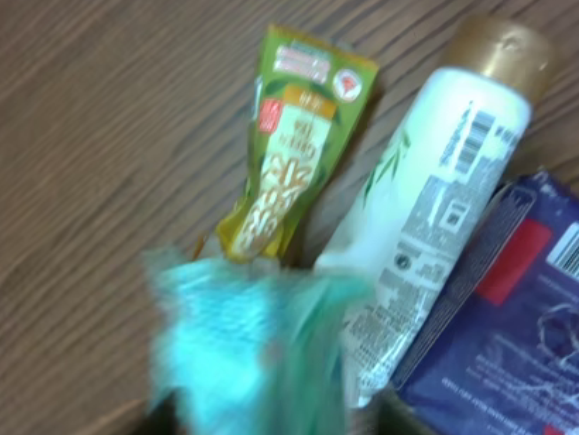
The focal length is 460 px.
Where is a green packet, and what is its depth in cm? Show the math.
Location: (315, 78)
Endpoints: (256, 256), (324, 43)
Size in pixels = √((324 - 256)² + (256 - 43)²) = 224 px
Real size ≈ 10.0 cm
Depth = focal length × real size / size in pixels = 460 × 10.0 / 224 = 20.5 cm
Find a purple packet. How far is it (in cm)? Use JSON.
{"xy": [564, 369], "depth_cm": 18.4}
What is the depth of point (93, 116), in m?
0.284
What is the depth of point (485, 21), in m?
0.194
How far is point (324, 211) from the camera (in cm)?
25.9
